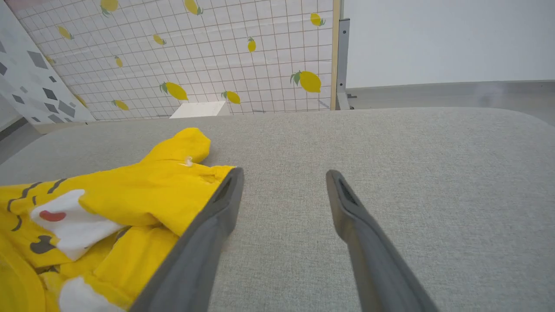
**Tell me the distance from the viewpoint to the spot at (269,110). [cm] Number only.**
95.1

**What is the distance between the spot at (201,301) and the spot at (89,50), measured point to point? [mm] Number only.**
1221

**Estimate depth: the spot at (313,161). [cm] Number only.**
28.2

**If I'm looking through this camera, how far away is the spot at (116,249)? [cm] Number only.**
18.1

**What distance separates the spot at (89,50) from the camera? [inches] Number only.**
34.3

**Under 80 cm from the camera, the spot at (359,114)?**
yes

